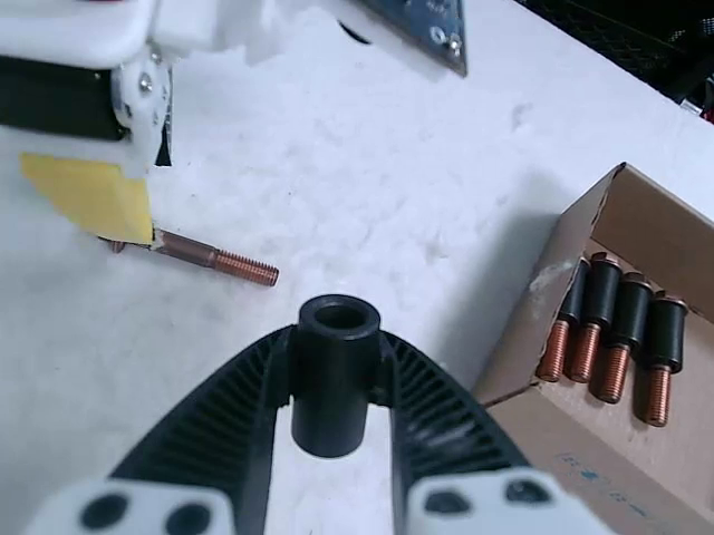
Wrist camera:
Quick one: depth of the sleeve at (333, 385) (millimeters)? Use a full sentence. The camera sees the sleeve at (333, 385) at a depth of 120 millimeters.
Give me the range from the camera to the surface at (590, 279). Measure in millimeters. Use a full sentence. The surface at (590, 279) appears at a camera distance of 260 millimeters.
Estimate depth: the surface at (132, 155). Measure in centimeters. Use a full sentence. From the viewpoint of this photo, the surface at (132, 155) is 12.9 centimeters away.
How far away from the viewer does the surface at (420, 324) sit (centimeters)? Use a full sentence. The camera is separated from the surface at (420, 324) by 23.7 centimeters.
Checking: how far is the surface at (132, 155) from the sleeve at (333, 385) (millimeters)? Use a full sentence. The sleeve at (333, 385) lies at a distance from the surface at (132, 155) of about 76 millimeters.
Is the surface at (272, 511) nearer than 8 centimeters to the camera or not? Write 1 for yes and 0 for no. 0
